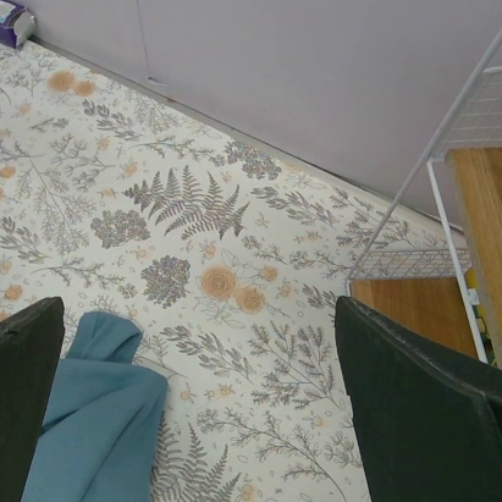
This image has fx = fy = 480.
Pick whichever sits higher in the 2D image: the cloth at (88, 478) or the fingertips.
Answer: The fingertips.
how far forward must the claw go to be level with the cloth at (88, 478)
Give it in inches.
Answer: 1.2 in.
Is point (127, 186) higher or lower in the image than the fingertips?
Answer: Higher.
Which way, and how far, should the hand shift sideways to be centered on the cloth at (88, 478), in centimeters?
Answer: Left 9.7 cm.
